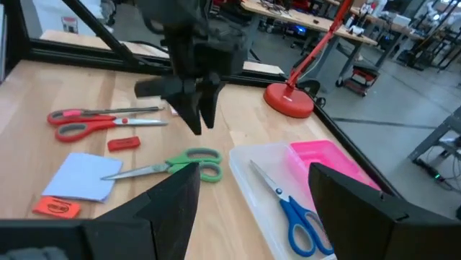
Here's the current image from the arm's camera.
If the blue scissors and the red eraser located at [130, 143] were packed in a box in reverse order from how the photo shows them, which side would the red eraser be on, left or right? Right
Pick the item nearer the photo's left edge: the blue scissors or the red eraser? The red eraser
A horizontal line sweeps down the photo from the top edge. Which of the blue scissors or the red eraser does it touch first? The red eraser
